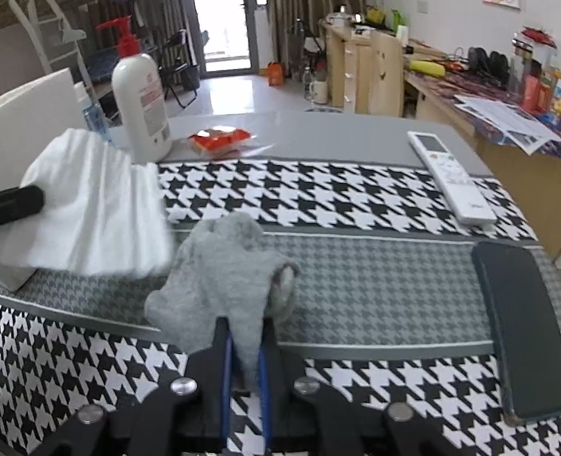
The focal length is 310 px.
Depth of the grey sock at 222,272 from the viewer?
Around 0.128 m.
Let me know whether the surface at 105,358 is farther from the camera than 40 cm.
No
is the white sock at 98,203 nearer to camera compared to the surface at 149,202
Yes
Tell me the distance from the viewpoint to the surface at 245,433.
0.144 m from the camera.
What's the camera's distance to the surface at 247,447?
Somewhere near 0.137 m.
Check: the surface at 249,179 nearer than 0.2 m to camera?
No
